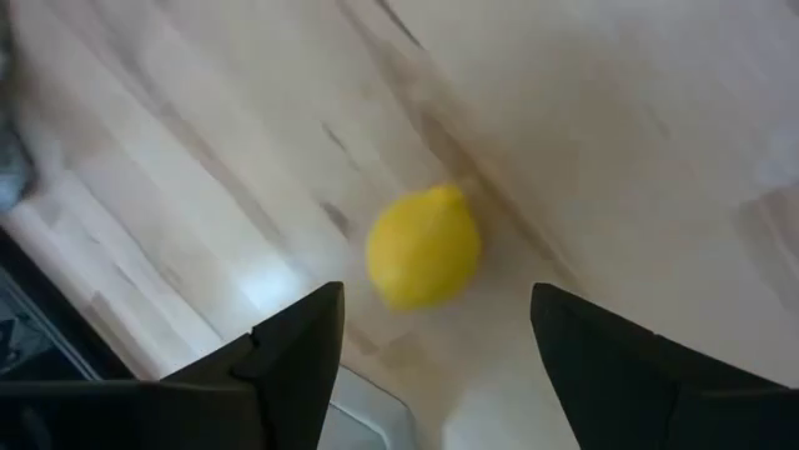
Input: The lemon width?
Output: 4.8cm.
